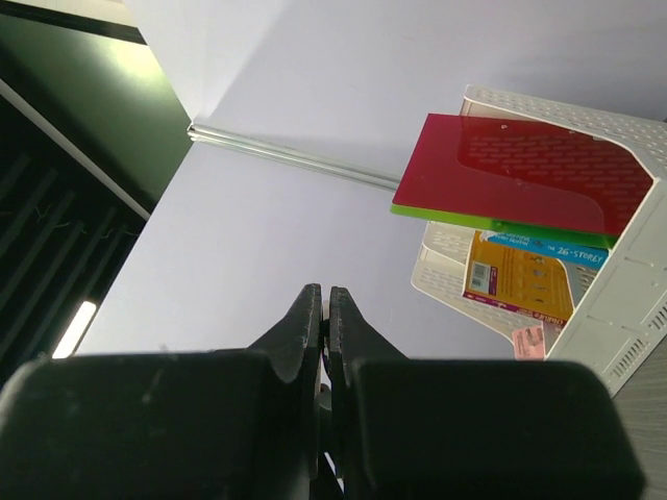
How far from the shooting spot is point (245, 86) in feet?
2.768

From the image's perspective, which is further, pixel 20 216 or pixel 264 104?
pixel 20 216

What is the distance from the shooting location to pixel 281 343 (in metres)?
0.093

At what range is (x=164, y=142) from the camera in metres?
1.703

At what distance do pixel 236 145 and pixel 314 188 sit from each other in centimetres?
23.4

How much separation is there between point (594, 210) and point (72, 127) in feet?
7.002

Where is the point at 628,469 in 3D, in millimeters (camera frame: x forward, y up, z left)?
(30, -16, -22)

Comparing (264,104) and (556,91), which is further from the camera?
(264,104)

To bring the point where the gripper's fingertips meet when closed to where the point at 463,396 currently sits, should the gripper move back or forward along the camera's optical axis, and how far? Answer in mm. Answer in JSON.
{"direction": "back", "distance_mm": 116}

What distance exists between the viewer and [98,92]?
5.090ft

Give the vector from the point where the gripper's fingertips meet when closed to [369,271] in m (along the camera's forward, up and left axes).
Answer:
(0.742, -0.029, -0.078)

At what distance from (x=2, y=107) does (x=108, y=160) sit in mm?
482

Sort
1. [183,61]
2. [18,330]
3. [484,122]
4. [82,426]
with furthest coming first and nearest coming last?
[18,330]
[183,61]
[484,122]
[82,426]

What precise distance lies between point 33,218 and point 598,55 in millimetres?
2259

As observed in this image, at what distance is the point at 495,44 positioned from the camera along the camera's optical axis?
1.840ft

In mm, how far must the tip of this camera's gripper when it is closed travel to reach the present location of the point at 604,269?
380

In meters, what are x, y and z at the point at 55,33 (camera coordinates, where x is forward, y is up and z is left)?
(1.339, 0.716, 0.927)

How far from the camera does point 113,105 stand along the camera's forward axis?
5.226ft

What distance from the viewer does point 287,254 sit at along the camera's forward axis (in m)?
0.922

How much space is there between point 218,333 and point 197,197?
0.347 metres

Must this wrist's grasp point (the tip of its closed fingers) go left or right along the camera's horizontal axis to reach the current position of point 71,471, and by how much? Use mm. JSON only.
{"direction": "left", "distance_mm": 16}

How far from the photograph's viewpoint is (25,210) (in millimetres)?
1845

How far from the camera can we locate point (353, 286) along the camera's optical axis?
0.883 m

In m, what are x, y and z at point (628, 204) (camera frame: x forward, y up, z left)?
(0.474, 0.053, -0.345)

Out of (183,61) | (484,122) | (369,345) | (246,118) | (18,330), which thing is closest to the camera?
(369,345)

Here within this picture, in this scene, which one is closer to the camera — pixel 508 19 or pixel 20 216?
pixel 508 19

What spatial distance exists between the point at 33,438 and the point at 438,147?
0.570 metres
